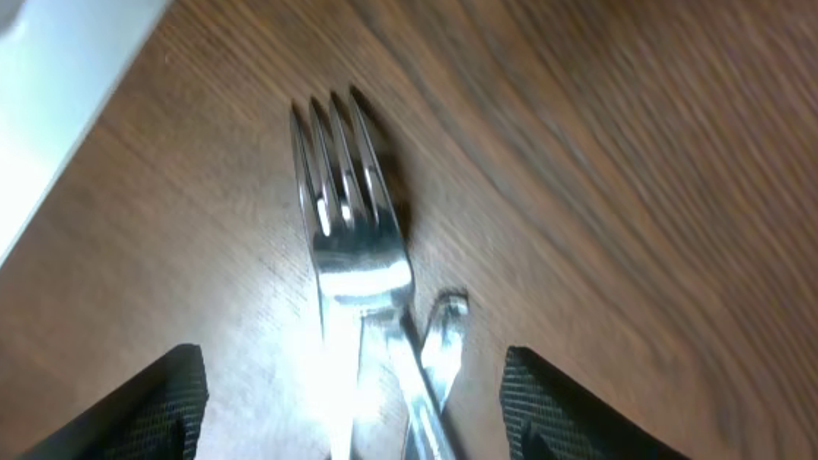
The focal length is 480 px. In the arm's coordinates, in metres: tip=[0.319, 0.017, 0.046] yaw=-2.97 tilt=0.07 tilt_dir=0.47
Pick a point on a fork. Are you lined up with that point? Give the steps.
Fork: pixel (350, 223)
Spot straight below the gripper: (360, 238)
Offset right in the picture: about -0.003 m
Offset up in the picture: about 0.005 m
Picture right, in the arm's axes = (cos(yaw), sin(yaw)) = (cos(-2.97), sin(-2.97)) = (-0.985, -0.171)
Picture up, in the arm's axes = (-sin(yaw), cos(yaw)) = (0.171, -0.985)
Move = offset right * picture right + offset up * picture up = -0.003 * (-0.985, -0.171) + 0.005 * (0.171, -0.985) = (0.004, -0.004) m
Goal = tip + move = (0.319, 0.017) + (0.004, -0.004) = (0.323, 0.013) m
Distance to move = sqrt(0.004^2 + (-0.004)^2) = 0.006 m
Lined up (within 0.02 m)? 0.006 < 0.02, so yes
